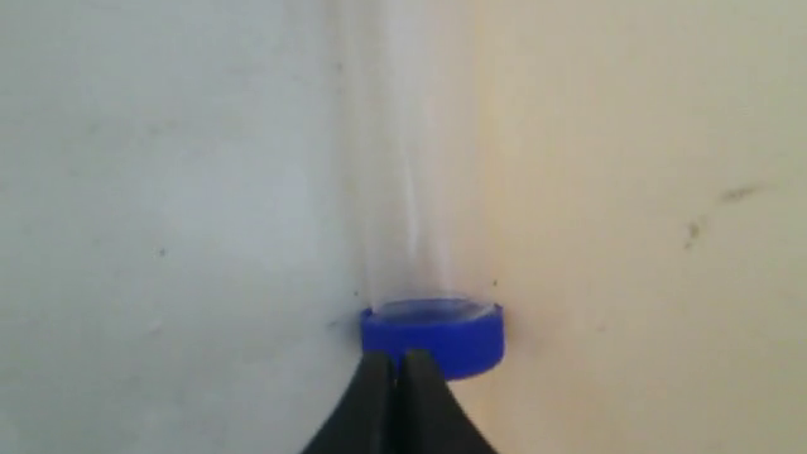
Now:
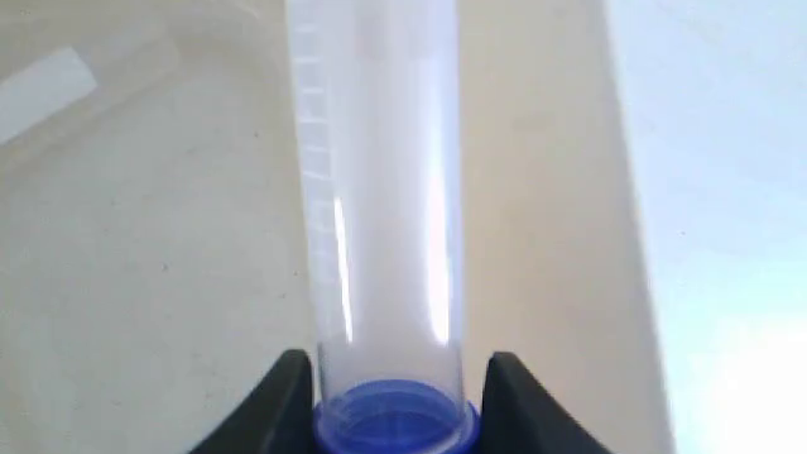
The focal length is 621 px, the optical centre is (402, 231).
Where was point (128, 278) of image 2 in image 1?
[171, 288]
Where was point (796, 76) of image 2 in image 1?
out of view
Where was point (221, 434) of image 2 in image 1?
on the gripper
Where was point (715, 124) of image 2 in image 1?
out of view
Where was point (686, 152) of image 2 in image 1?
out of view
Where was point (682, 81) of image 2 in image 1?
out of view
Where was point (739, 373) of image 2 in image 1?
out of view
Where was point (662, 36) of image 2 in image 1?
out of view
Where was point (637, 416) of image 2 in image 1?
out of view
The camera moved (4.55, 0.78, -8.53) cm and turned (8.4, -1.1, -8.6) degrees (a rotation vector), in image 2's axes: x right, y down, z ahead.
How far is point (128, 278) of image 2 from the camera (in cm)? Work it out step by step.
Match in image 1: (171, 288)
Lens distortion: small
With the camera's turn undone = (171, 288) rotated by (-8.4, 1.1, 8.6) degrees = (167, 345)
Shift in y = 345 - 278 = 67 px
Pixels from centre = 345 - 231 = 114 px
Depth = (focal length * move down - pixels from centre * move ahead) / shift = (621 * 0.78 - 114 * (-8.53)) / 67 = (484.38 - (-972.42)) / 67 = 1456.8 / 67 = 21.7 cm
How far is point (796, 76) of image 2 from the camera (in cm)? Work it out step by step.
Match in image 1: out of view, so can't triangulate
Estimated depth ~ 34.8 cm
